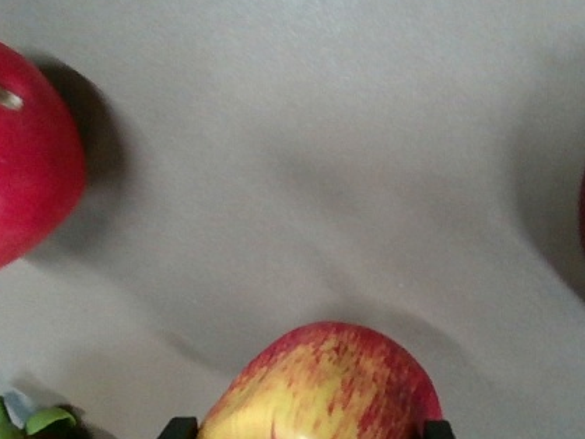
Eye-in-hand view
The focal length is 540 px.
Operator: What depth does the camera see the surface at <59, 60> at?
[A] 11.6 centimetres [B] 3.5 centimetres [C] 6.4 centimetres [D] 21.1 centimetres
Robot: D
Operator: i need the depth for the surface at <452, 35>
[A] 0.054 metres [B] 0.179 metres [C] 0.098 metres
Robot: B
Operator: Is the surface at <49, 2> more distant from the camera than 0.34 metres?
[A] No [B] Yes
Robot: A
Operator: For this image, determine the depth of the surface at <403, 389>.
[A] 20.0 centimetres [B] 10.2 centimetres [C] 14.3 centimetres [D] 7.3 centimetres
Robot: C
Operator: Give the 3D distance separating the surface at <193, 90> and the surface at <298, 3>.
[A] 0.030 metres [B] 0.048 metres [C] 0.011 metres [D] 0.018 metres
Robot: B
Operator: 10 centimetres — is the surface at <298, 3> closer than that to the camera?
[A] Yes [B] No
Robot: B
